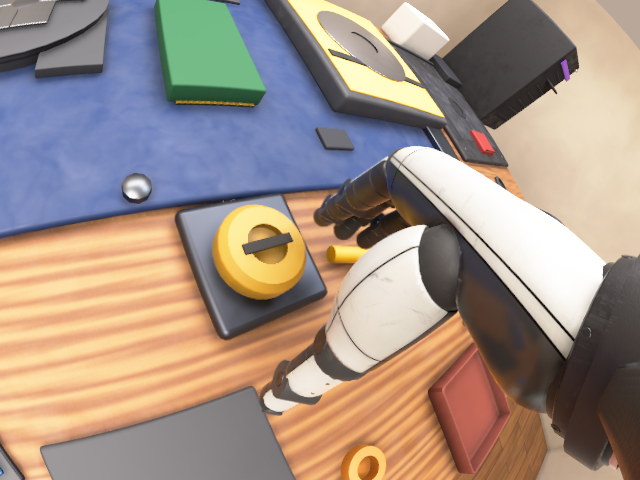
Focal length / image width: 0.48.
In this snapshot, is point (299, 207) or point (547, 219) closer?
point (547, 219)

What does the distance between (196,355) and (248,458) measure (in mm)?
101

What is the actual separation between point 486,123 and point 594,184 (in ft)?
3.737

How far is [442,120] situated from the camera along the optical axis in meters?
0.674

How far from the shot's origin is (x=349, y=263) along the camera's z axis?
380mm

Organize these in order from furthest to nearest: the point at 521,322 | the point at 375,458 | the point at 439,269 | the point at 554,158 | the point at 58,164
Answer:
the point at 554,158 > the point at 375,458 > the point at 58,164 > the point at 439,269 > the point at 521,322

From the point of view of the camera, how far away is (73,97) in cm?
23.9

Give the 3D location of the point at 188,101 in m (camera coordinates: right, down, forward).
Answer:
(-0.159, -0.167, 0.323)

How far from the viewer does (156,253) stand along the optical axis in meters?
0.254

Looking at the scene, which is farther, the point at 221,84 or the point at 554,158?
the point at 554,158

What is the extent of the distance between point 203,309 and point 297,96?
355 millimetres

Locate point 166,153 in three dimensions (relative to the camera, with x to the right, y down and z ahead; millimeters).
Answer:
(-160, -90, 285)

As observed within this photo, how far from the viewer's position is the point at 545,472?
155.9 cm

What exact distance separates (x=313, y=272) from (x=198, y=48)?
1.083 feet

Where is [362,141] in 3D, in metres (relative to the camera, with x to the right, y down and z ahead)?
(0.071, -0.165, 0.496)

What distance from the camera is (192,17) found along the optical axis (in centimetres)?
35.9

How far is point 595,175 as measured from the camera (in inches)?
57.26

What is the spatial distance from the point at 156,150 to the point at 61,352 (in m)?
0.214

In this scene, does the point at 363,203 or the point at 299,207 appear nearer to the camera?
the point at 363,203

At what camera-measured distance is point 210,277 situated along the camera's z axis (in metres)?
0.257

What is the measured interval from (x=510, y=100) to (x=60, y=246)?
1.447m

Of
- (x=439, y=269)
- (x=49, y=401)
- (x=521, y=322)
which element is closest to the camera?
(x=521, y=322)

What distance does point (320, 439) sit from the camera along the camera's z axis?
261 mm
